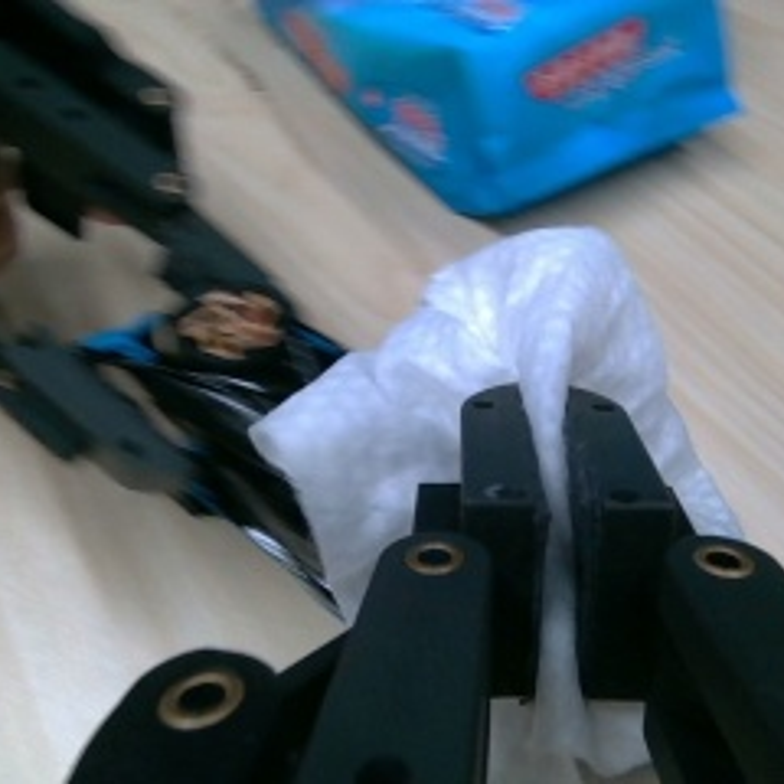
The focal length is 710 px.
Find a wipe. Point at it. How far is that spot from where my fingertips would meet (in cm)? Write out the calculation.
Where the fingertips would meet: pixel (522, 433), depth ≈ 11.2 cm
Wipe: pixel (517, 93), depth ≈ 22.3 cm
Forward = object depth - fingertip depth = 22.3 - 11.2 = 11.1 cm
Right of the fingertips ≈ 0.7 cm
Down from the fingertips ≈ -10.0 cm
Straight-line distance = √(forward² + right² + down²) = √(11.1² + 0.7² + (-10.0)²) = 15.0 cm
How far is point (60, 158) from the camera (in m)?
0.153
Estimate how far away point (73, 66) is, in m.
0.156
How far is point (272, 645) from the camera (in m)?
0.166
